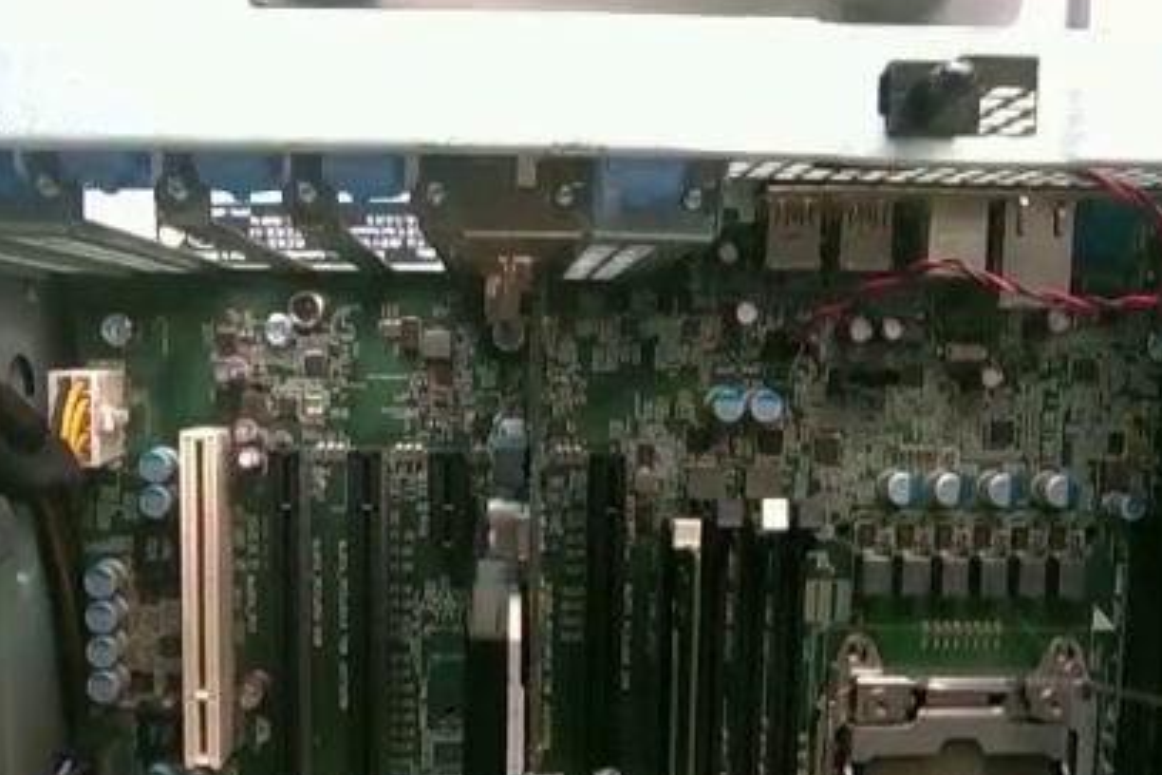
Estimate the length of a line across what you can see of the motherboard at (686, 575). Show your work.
True size ~ 27.4 cm
Edges: (90, 559), (1130, 588)
Size in pixels = sqrt((1130 - 90)**2 + (588 - 559)**2) = 1040 px
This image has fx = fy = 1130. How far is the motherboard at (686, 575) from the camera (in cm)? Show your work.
Depth = focal length * true size / size in pixels = 1130 * 27.4 / 1040 = 29.8 cm
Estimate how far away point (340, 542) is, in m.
0.291
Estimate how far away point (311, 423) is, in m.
0.289
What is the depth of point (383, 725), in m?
0.294
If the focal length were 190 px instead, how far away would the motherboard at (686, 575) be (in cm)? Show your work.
Depth = focal length * true size / size in pixels = 190 * 27.4 / 1040 = 5.0 cm
